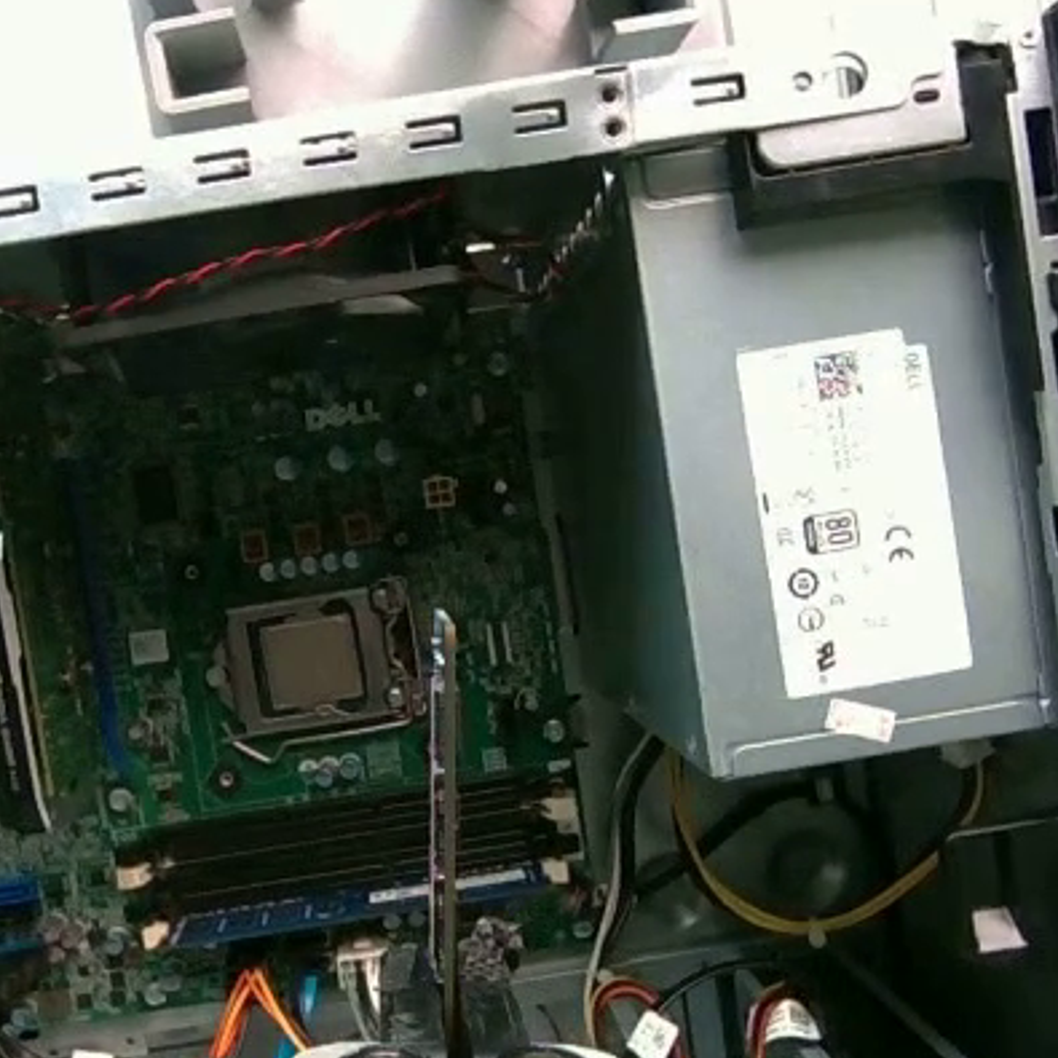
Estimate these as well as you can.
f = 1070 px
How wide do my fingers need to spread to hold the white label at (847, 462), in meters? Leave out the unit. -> 0.042
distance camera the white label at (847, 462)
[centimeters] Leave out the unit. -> 23.5
